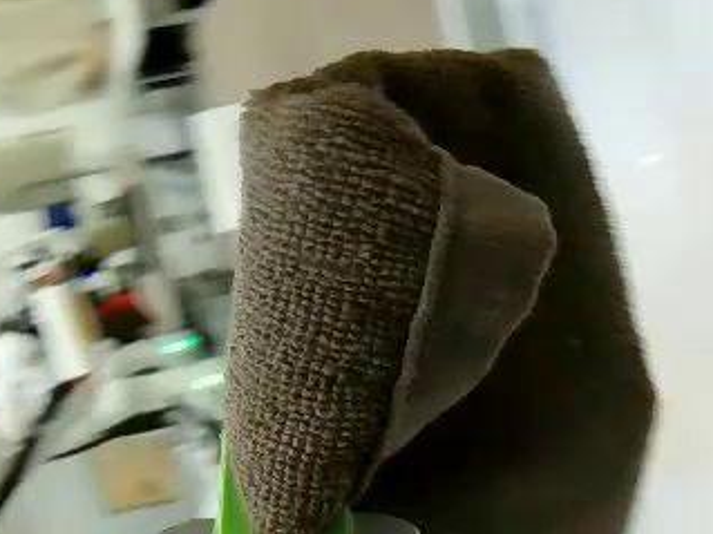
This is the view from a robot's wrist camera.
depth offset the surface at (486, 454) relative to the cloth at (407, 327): 3.9 centimeters.
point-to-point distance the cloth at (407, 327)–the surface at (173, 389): 240.2 centimeters.
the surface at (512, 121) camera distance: 13.3 centimeters.
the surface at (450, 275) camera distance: 10.8 centimeters.
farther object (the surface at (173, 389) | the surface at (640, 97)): The surface at (173, 389).
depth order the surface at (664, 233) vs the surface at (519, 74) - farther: The surface at (664, 233).
